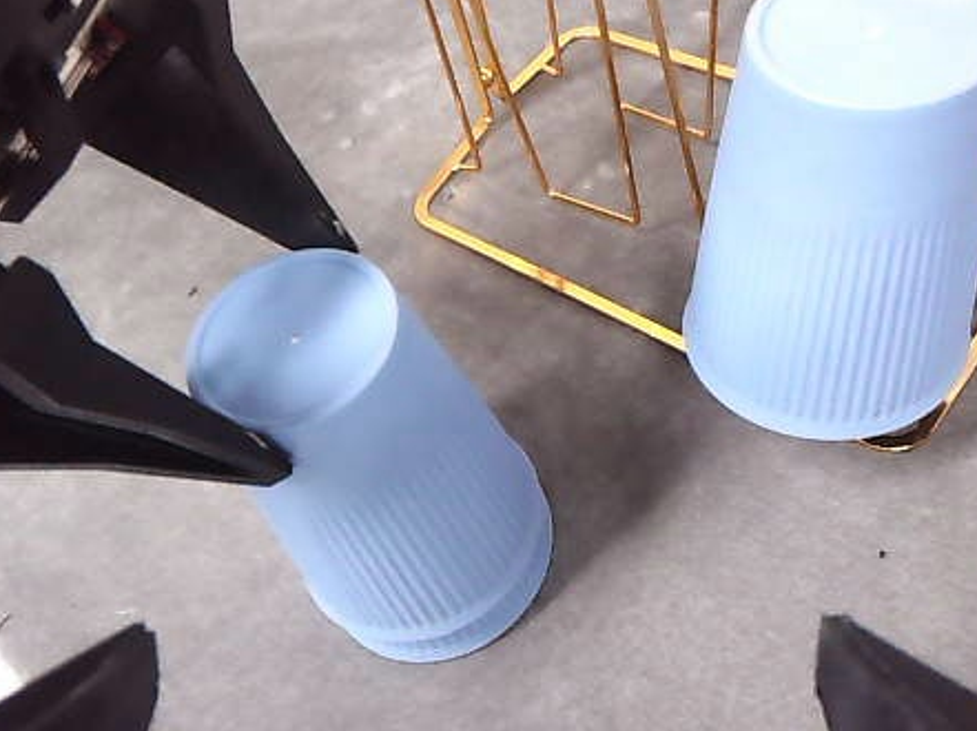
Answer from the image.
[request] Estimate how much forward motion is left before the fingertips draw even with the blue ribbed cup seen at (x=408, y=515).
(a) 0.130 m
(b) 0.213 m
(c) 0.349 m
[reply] a
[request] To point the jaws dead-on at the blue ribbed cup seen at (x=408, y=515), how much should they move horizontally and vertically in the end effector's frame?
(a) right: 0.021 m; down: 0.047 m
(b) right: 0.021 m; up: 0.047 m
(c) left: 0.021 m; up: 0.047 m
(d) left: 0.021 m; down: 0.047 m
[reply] d
